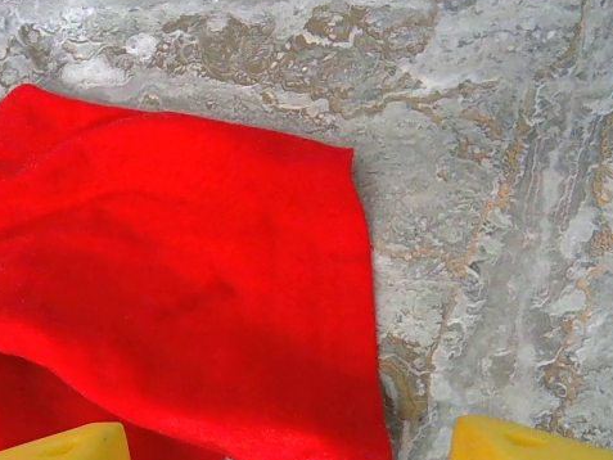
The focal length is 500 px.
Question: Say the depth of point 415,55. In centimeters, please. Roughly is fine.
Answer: approx. 19 cm

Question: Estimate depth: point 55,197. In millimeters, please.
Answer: approx. 217 mm

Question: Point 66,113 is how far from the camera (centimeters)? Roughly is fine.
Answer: approx. 23 cm

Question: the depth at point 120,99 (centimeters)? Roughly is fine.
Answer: approx. 23 cm

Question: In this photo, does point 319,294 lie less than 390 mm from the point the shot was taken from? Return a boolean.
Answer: true

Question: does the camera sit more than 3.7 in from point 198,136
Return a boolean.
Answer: true

